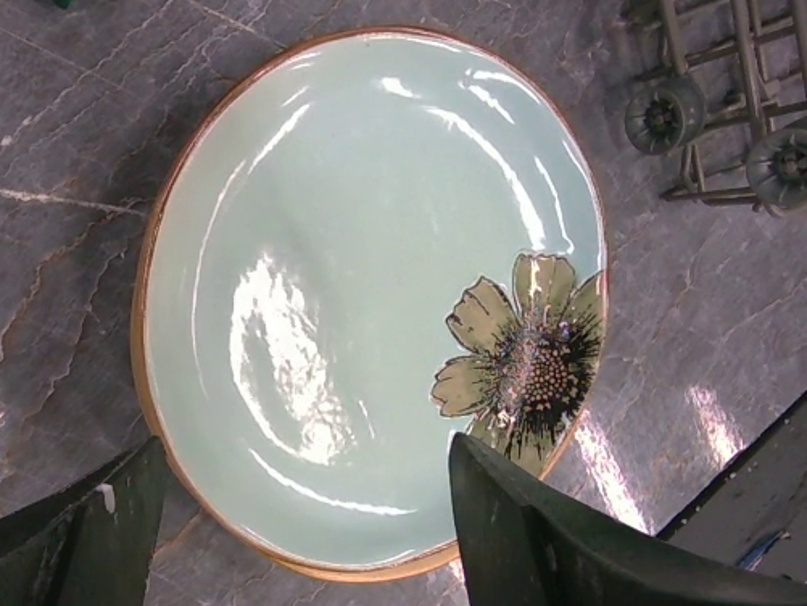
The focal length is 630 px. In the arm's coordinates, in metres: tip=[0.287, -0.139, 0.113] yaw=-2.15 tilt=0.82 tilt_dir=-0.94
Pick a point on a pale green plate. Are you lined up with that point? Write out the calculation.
Pale green plate: pixel (374, 263)
Where the gripper would land if lowered vertically: (231, 399)
Offset right in the image ≈ 0.058 m
Offset up in the image ≈ 0.048 m
Image right, in the arm's axes = (cos(yaw), sin(yaw)) = (cos(-2.15), sin(-2.15)) = (-0.547, -0.837)
Image up, in the arm's axes = (-sin(yaw), cos(yaw)) = (0.837, -0.547)
Move = offset right · image right + offset up · image up = 0.058 · (-0.547, -0.837) + 0.048 · (0.837, -0.547) = (0.008, -0.075) m
New position = tip + move = (0.287, -0.139) + (0.008, -0.075) = (0.295, -0.214) m
Distance to move = √(0.008² + (-0.075)²) = 0.075 m
Lined up (within 0.02 m)? 0.075 ≥ 0.02, so no
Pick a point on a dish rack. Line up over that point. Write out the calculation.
Dish rack: pixel (667, 120)
Where the gripper would land if lowered vertically: (231, 399)
Offset right in the image ≈ 0.194 m
Offset up in the image ≈ 0.110 m
Image right, in the arm's axes = (cos(yaw), sin(yaw)) = (cos(-2.15), sin(-2.15)) = (-0.547, -0.837)
Image up, in the arm's axes = (-sin(yaw), cos(yaw)) = (0.837, -0.547)
Move = offset right · image right + offset up · image up = 0.194 · (-0.547, -0.837) + 0.110 · (0.837, -0.547) = (-0.014, -0.223) m
New position = tip + move = (0.287, -0.139) + (-0.014, -0.223) = (0.273, -0.362) m
Distance to move = √((-0.014)² + (-0.223)²) = 0.223 m
Lined up before moving (within 0.02 m)? 0.223 ≥ 0.02, so no
